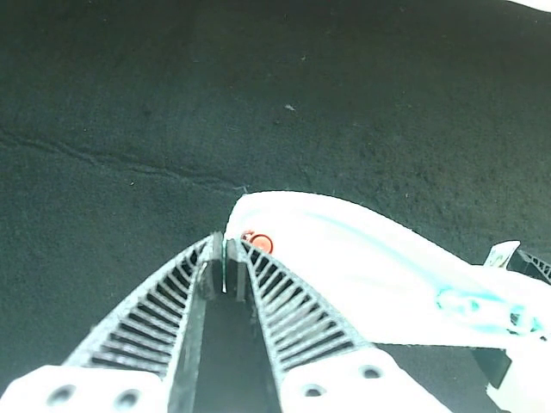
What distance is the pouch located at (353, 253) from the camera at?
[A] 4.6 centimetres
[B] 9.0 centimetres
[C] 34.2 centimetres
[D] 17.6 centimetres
D
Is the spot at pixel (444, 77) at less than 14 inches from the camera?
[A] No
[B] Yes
B
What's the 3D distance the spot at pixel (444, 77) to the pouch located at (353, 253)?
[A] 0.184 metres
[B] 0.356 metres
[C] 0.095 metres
A
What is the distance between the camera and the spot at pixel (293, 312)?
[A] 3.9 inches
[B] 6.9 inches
A
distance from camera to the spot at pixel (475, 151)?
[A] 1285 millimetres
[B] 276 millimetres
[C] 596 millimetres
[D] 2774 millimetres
B
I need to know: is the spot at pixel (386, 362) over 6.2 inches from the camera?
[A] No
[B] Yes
A
